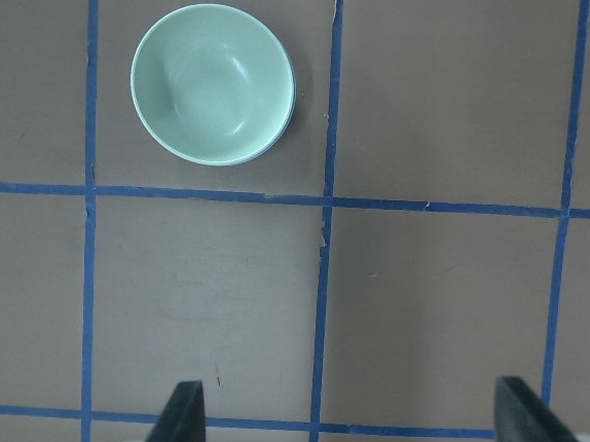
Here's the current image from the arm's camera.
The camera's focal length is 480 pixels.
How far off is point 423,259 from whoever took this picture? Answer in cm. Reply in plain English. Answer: Roughly 48.8 centimetres from the viewpoint.
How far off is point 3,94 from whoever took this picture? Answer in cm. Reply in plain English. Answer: Roughly 48.7 centimetres from the viewpoint.
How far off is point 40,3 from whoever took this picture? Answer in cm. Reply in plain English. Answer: Roughly 47.9 centimetres from the viewpoint.
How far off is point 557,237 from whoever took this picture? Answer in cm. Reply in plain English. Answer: Roughly 48.1 centimetres from the viewpoint.
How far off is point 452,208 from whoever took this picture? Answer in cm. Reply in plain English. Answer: Roughly 48.2 centimetres from the viewpoint.
